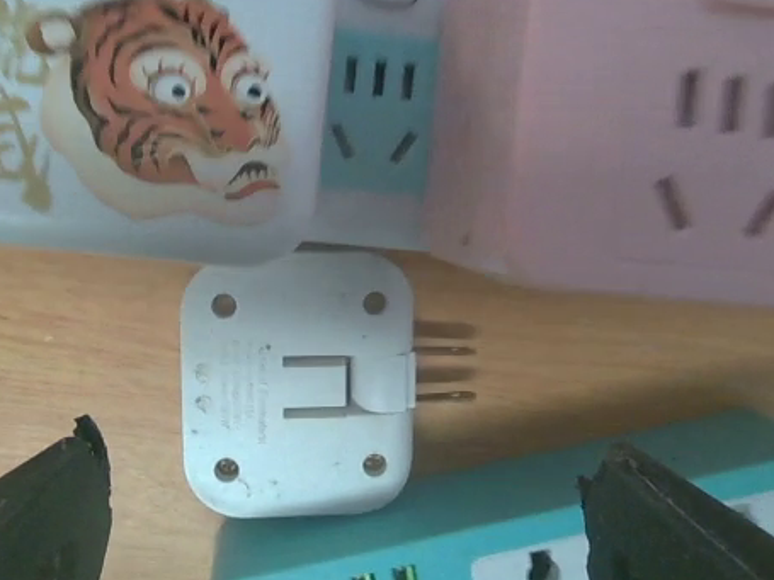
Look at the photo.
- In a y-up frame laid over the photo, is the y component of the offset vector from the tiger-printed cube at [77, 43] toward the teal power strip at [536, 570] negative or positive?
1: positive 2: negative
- 2
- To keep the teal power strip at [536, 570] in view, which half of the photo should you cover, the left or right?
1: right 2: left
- 2
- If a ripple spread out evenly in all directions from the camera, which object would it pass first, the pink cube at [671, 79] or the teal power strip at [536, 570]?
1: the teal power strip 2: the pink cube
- 2
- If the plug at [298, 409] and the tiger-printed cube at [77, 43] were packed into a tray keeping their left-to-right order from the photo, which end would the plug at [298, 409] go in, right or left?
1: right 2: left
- 1
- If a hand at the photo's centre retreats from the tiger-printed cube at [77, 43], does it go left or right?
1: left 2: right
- 2
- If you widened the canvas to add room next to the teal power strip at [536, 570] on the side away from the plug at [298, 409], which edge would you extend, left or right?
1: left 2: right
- 2
